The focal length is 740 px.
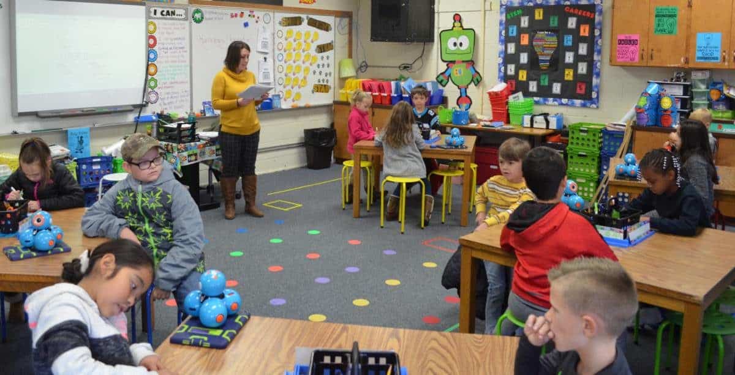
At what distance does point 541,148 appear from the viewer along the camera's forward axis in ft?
9.45

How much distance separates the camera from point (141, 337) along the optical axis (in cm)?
374

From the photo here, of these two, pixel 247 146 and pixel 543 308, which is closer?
pixel 543 308

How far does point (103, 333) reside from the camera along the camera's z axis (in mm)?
1854

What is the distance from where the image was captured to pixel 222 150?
20.2 feet

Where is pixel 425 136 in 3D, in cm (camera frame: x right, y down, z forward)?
(50, -44, 629)

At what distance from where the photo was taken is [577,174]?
280 inches

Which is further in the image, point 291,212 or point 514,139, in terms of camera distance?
point 291,212

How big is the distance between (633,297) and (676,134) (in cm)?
306

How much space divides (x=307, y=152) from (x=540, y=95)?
8.96ft

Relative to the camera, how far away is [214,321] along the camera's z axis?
7.08 ft

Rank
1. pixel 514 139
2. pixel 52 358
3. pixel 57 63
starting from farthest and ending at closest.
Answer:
pixel 57 63
pixel 514 139
pixel 52 358

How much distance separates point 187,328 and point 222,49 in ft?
18.5

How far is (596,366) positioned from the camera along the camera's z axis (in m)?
1.66

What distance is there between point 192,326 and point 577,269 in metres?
1.13

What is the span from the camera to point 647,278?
8.75 feet

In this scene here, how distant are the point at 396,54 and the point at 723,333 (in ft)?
21.1

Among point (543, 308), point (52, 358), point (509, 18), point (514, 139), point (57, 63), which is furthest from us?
point (509, 18)

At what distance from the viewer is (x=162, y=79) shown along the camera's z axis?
22.4ft

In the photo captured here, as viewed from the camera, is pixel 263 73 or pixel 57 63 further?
pixel 263 73

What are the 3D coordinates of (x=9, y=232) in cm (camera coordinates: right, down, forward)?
(-152, 19, 312)

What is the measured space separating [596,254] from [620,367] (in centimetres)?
100

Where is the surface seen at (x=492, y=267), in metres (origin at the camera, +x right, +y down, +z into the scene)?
(0.58, 0.37, 3.41)
